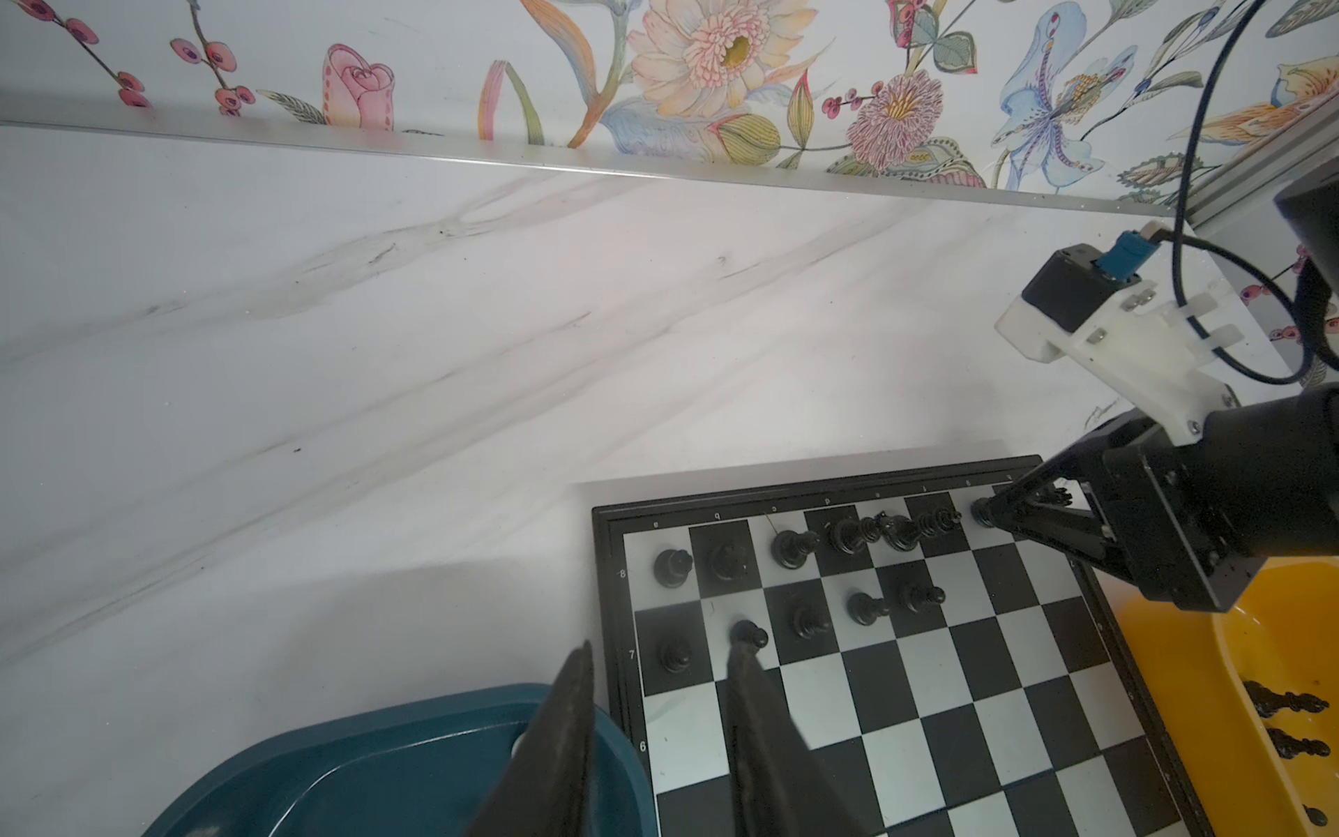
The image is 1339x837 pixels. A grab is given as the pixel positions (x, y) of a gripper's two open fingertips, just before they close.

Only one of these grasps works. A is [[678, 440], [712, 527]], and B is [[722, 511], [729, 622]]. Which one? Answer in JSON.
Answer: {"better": "B", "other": "misses"}

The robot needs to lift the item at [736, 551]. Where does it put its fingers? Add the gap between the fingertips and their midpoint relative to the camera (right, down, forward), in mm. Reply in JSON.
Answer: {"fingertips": [[716, 618], [731, 515]], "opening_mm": 51, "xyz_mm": [32, 77, 248]}

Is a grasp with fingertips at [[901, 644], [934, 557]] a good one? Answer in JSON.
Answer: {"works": true}

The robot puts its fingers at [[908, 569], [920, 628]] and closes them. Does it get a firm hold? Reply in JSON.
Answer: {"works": true}

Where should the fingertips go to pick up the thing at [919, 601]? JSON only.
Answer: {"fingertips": [[898, 615], [935, 579]]}

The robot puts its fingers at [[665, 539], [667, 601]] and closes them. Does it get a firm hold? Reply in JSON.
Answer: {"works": true}

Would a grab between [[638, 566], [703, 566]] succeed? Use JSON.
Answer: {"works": true}

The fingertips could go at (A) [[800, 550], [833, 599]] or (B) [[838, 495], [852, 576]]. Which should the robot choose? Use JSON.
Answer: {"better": "B", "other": "misses"}

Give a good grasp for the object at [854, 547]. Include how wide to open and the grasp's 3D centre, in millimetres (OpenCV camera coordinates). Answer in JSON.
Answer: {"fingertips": [[838, 506], [863, 568]], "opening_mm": 33, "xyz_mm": [106, 69, 265]}

